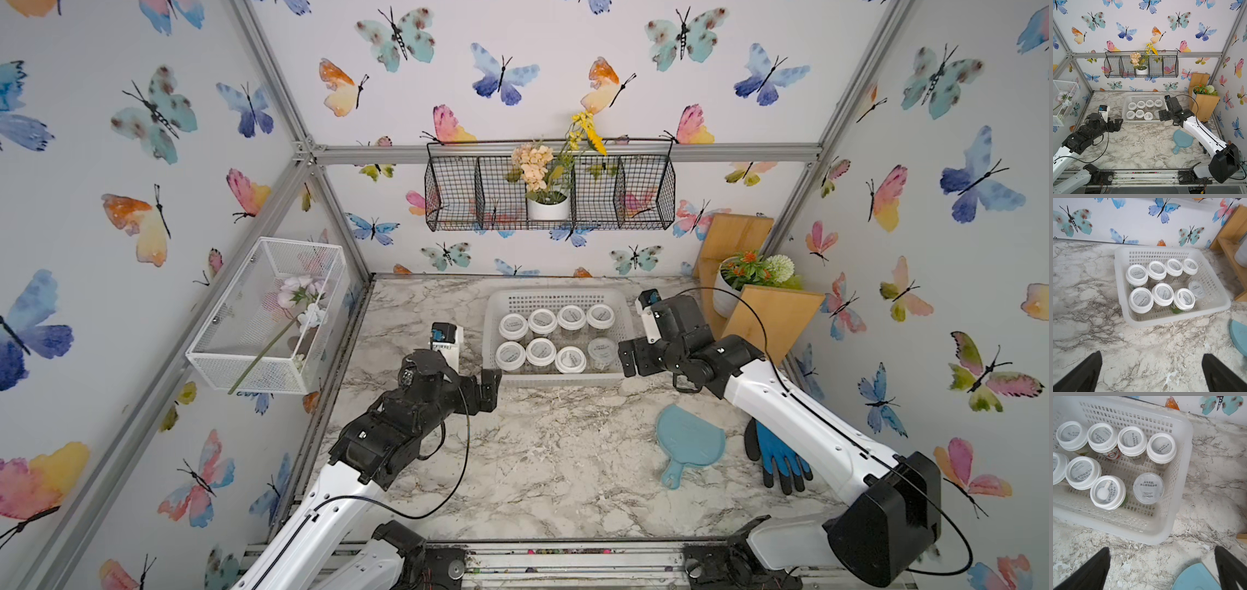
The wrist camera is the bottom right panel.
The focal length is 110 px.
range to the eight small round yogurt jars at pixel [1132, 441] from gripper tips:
241 mm
